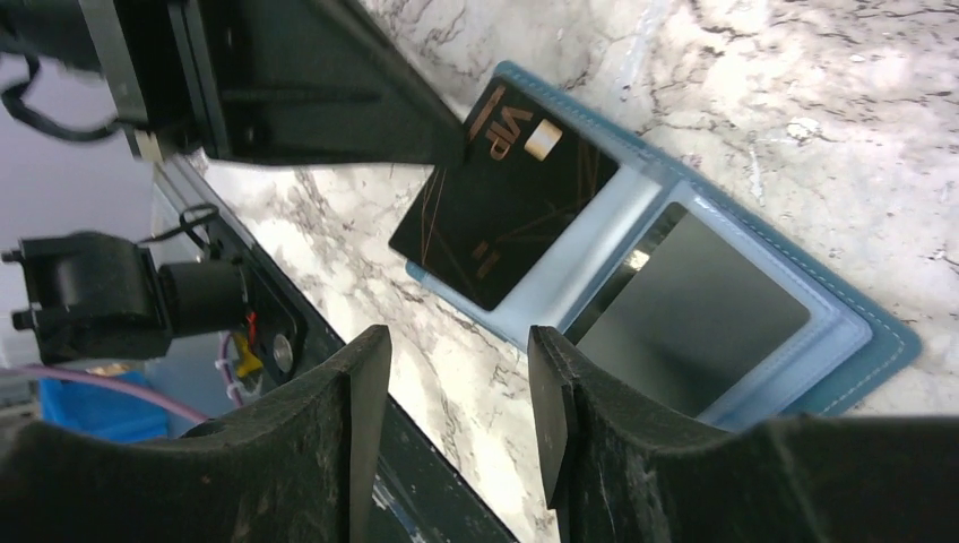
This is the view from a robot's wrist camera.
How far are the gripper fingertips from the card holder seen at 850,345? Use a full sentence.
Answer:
The gap between the jaw tips and the card holder seen at 850,345 is about 11.0 cm.
